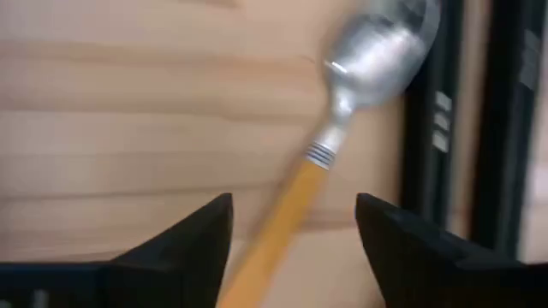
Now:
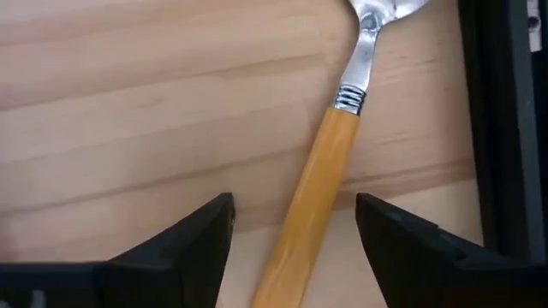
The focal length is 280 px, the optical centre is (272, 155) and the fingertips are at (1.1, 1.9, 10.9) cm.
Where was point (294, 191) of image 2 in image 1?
[265, 215]
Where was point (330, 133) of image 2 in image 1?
[304, 177]
